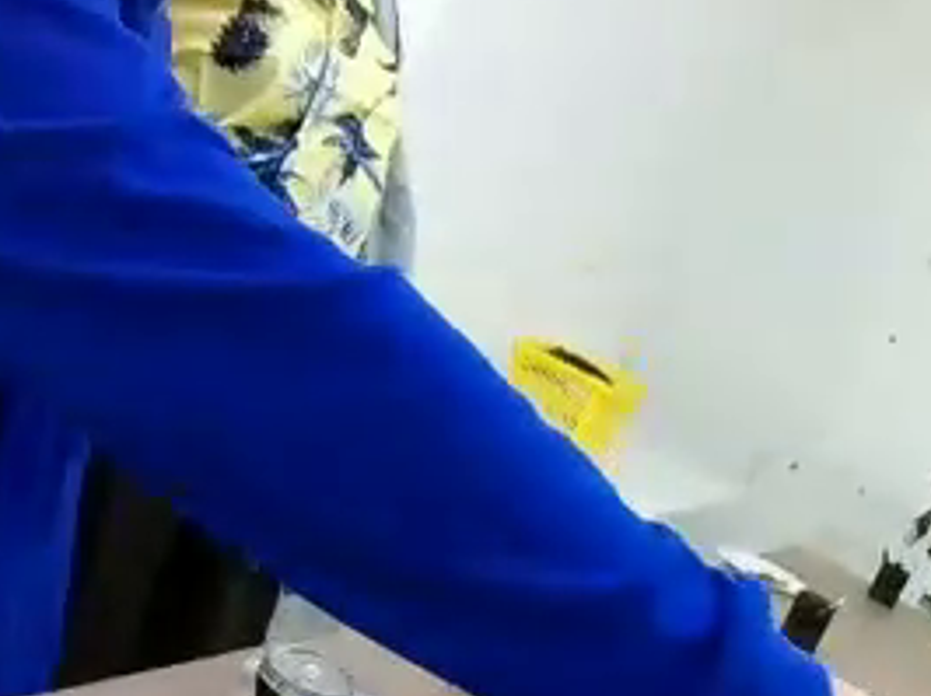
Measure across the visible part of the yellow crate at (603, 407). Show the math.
Physical span ~ 27.0 cm
Edges: (512, 357), (624, 423)
Apparent span = sqrt((624 - 512)**2 + (423 - 357)**2) = 130 px
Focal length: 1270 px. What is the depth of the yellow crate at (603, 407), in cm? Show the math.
Distance from the camera = focal length * physical span / apparent span = 1270 * 27.0 / 130 = 263.8 cm
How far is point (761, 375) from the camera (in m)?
3.658
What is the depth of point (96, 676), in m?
1.132
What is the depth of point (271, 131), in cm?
105.1
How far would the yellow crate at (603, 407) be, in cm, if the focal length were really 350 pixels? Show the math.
Distance from the camera = focal length * physical span / apparent span = 350 * 27.0 / 130 = 72.7 cm
